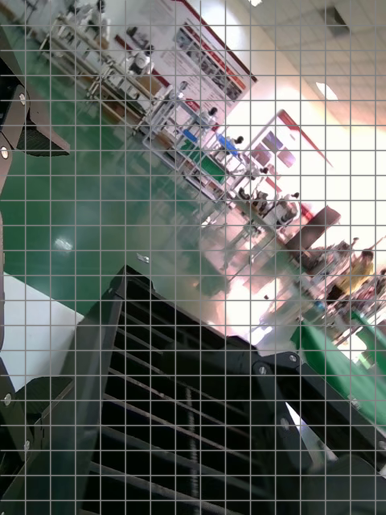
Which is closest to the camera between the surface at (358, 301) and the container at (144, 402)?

The container at (144, 402).

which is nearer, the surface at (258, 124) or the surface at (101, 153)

The surface at (101, 153).

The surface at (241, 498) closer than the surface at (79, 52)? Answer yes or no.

Yes.

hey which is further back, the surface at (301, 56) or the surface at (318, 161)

The surface at (318, 161).

